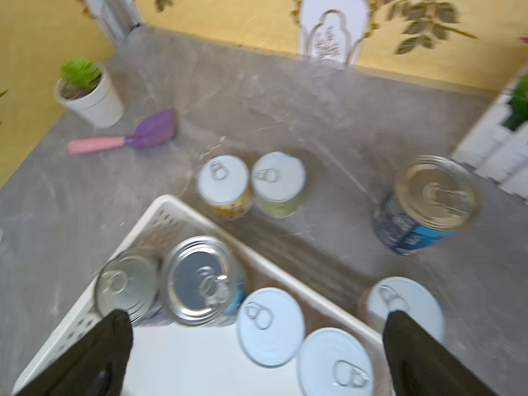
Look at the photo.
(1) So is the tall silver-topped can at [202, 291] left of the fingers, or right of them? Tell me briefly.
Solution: Left!
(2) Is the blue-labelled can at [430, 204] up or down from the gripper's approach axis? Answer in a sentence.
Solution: Shift down.
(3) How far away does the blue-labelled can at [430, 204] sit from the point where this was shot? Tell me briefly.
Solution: Depth: 0.30 meters.
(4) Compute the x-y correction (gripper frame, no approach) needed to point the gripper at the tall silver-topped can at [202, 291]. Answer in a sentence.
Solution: You'd move 0.05 meters left and 0.14 meters down.
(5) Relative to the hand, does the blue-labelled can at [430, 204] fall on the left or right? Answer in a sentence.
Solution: For the blue-labelled can at [430, 204], it's right.
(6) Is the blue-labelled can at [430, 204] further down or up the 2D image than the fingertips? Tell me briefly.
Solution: In the 2D image, the blue-labelled can at [430, 204] appears further up.
